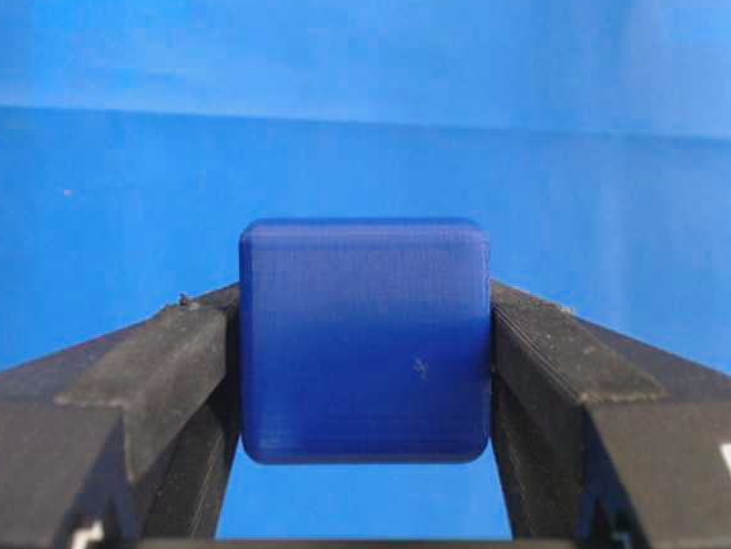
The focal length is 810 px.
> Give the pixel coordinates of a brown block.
The camera can't see the brown block from here.
